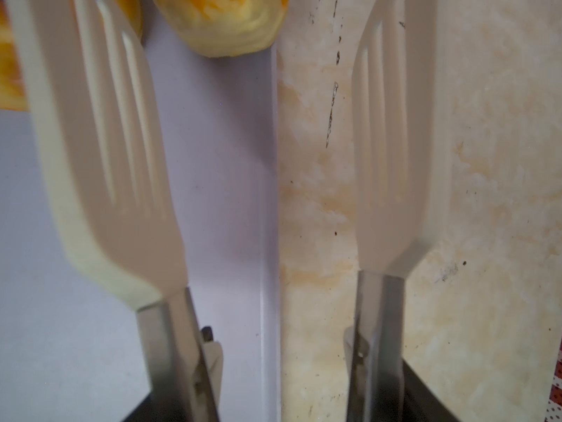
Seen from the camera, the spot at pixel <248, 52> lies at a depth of 122 millimetres.
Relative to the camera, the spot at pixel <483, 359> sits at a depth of 227 millimetres.
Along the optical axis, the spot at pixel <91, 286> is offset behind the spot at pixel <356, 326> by 48 millimetres.
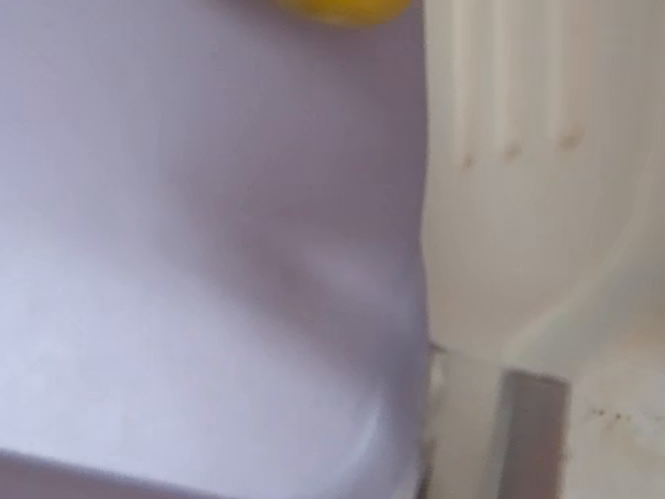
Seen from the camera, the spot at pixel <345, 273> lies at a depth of 153 millimetres.
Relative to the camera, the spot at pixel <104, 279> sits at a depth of 143 millimetres.
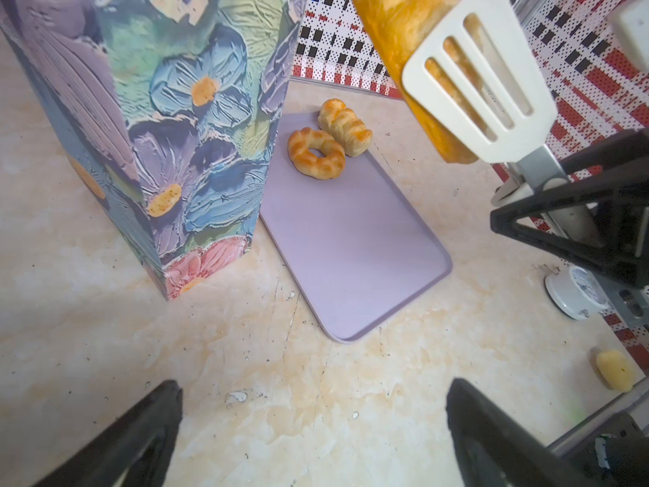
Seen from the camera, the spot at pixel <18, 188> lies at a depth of 286 millimetres.
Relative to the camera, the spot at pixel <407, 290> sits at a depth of 408 millimetres.
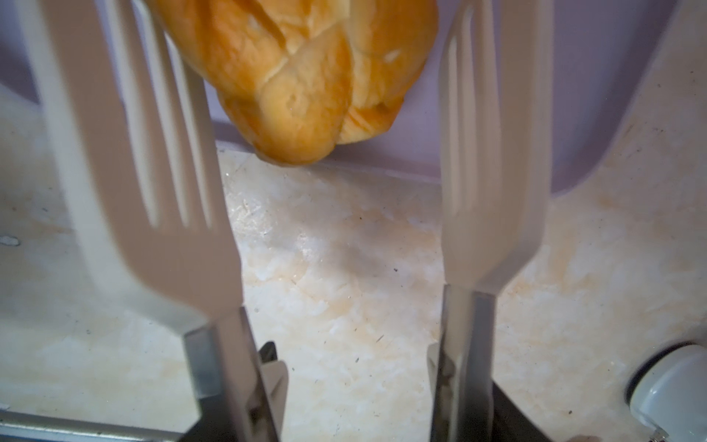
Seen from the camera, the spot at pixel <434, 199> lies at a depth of 137 millimetres.
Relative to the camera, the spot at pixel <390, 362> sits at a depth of 175 millimetres.
